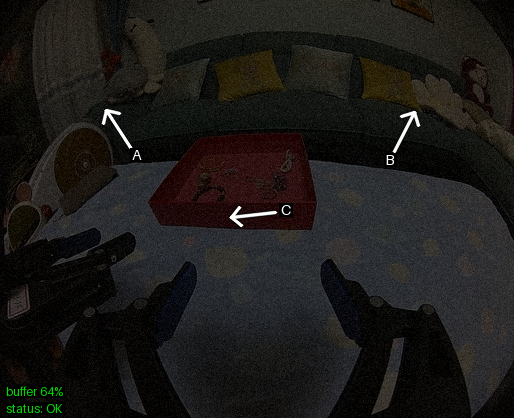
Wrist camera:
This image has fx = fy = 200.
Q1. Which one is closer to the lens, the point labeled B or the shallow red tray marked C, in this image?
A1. The shallow red tray marked C.

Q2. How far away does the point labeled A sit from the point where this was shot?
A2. 36.3 in.

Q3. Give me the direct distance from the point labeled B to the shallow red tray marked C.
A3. 47.7 in.

